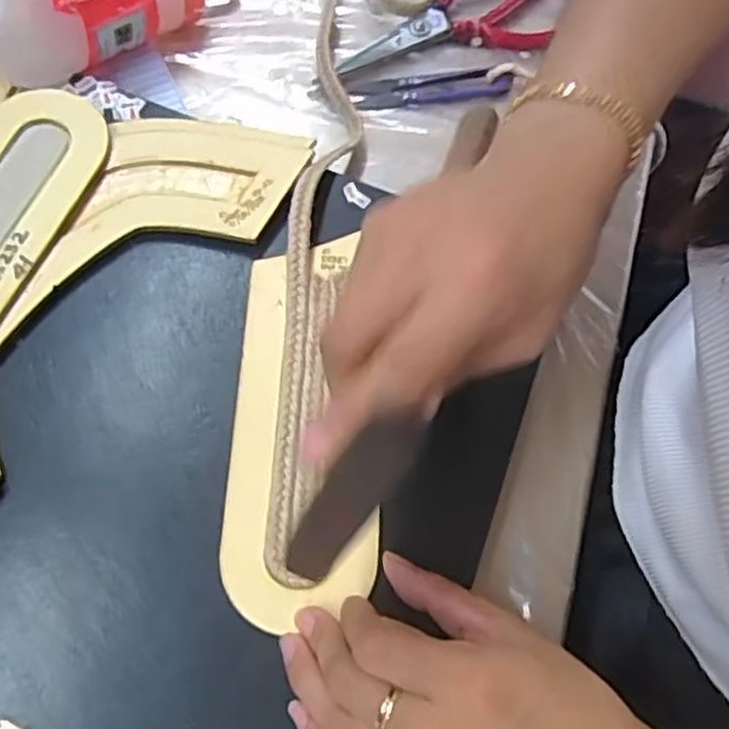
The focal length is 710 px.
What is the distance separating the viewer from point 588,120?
0.281 metres

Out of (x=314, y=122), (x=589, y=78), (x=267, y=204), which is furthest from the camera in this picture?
(x=314, y=122)

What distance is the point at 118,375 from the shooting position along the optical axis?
0.348 meters

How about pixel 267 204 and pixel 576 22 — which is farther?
pixel 267 204

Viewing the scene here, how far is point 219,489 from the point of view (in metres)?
0.329

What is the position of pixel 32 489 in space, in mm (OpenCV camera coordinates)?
(-152, 57, 316)

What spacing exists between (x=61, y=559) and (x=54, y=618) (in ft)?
0.082

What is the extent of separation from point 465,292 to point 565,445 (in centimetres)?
17.8

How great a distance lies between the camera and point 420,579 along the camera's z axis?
0.965 feet

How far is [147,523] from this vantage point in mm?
319

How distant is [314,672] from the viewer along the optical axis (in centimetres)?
27.0

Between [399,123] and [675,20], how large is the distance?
18.1 centimetres

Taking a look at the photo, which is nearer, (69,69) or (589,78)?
(589,78)

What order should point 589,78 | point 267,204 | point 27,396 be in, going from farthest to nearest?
point 267,204, point 27,396, point 589,78

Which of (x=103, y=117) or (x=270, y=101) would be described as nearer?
(x=103, y=117)

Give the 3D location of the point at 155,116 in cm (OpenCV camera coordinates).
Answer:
(-11.7, -13.7, 39.7)

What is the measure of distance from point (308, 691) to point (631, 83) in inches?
10.33

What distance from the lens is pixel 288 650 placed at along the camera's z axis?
29.2 centimetres

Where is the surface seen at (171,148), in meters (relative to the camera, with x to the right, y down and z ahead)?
(-0.103, -0.114, 0.382)

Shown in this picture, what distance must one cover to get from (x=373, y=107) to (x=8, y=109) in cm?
20.6

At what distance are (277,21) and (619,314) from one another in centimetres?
27.8

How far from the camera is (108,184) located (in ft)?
1.218

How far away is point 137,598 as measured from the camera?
0.995 ft
